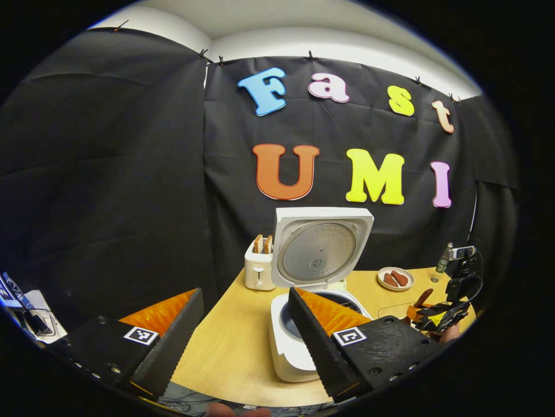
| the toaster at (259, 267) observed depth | 58.7 cm |
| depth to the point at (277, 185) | 86.9 cm |
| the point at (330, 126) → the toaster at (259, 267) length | 78.6 cm |
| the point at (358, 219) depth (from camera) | 37.2 cm |
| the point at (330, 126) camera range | 80.6 cm |
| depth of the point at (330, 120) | 80.0 cm |
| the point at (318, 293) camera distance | 42.9 cm |
